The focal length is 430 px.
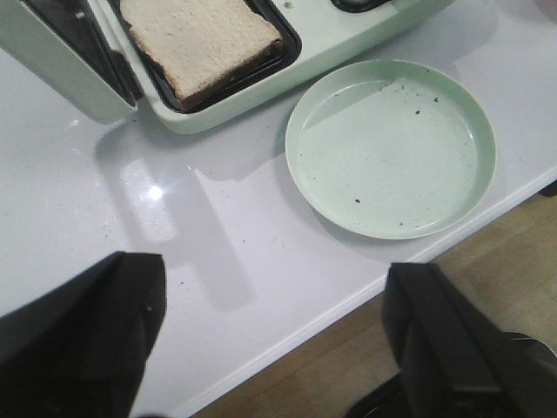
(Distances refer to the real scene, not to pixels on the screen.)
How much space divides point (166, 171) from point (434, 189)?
0.822 feet

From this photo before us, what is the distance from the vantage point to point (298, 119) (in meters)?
0.410

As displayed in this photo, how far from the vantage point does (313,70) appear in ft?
1.320

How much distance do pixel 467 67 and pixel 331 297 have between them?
0.270 meters

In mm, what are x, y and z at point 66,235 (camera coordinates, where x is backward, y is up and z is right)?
(-397, -42, -196)

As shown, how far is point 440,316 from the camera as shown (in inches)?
3.43

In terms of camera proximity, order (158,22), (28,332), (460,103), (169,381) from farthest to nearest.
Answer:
(460,103) → (158,22) → (169,381) → (28,332)

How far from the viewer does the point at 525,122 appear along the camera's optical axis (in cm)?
40.2

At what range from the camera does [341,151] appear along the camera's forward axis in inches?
15.85

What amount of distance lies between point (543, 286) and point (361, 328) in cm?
49.5

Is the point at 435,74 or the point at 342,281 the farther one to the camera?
the point at 435,74

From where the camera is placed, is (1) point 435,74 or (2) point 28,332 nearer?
(2) point 28,332

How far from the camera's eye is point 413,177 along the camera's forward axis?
0.386 m

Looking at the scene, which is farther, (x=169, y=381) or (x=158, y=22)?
(x=158, y=22)

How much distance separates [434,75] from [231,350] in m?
0.312

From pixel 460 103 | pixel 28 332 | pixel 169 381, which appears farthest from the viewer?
pixel 460 103

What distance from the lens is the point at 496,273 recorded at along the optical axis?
115.5 cm

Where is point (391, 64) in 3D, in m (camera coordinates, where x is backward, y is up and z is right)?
(-0.421, 0.122, 0.110)

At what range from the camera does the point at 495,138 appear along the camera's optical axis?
0.375 meters

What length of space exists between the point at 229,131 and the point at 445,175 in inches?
8.22

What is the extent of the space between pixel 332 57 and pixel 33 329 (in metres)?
0.371

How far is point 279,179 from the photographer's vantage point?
0.402 metres

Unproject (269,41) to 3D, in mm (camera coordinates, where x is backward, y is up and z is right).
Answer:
(-371, 128, -9)
